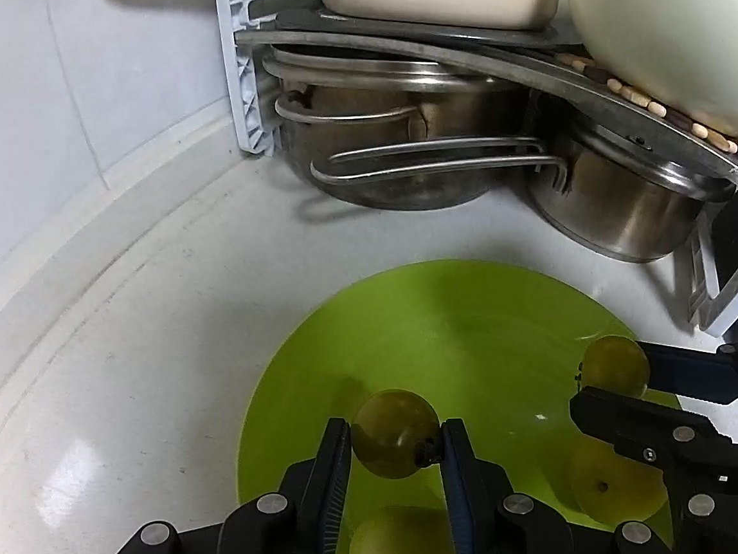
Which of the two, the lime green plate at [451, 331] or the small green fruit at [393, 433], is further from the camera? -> The lime green plate
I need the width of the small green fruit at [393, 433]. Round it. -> 3 cm
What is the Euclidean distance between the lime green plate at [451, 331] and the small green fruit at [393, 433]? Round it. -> 11 cm
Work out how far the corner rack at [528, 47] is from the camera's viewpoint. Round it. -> 18 cm
